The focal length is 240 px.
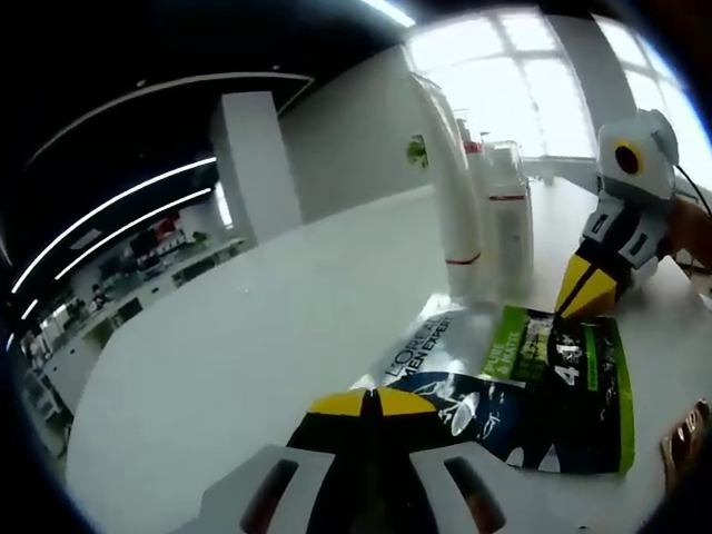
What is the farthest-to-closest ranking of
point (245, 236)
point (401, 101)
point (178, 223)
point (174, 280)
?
point (178, 223), point (245, 236), point (401, 101), point (174, 280)

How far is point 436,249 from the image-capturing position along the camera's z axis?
0.30 metres

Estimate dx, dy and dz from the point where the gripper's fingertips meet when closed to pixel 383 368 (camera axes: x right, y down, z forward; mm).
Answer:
(12, 3, 11)

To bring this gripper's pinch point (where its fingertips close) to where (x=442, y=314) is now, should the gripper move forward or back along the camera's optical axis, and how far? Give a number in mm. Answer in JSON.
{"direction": "forward", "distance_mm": 44}

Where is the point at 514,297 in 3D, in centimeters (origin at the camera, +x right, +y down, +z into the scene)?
(11.6, 1.4, 15.9)

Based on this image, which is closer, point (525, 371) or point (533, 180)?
point (525, 371)

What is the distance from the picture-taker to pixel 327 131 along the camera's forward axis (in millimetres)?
2600

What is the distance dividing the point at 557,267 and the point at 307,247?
482 millimetres

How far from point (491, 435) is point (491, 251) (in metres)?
0.13

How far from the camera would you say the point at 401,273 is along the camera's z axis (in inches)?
10.34

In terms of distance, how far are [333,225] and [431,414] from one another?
0.71m

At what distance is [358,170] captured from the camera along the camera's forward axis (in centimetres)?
264.5

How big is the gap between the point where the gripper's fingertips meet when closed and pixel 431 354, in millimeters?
42

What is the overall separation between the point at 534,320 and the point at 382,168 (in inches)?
105.50

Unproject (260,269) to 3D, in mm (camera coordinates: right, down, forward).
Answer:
(-223, -22, 460)

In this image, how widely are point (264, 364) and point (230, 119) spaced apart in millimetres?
2889

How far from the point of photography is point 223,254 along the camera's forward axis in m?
2.23

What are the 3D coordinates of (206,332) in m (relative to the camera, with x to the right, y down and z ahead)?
(-0.203, 0.066, 0.243)

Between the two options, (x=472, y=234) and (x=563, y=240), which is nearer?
(x=472, y=234)

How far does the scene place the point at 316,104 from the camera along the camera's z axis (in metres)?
2.45

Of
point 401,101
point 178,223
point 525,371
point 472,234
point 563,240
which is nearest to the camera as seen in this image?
point 525,371

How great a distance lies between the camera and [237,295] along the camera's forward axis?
0.34 m

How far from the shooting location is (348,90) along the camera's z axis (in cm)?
215.9

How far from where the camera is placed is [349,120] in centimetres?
236.7

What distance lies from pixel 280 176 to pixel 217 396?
2831 millimetres

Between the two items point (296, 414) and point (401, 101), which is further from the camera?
point (401, 101)

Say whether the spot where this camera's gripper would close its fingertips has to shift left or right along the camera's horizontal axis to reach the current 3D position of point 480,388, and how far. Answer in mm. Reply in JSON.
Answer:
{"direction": "right", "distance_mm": 59}
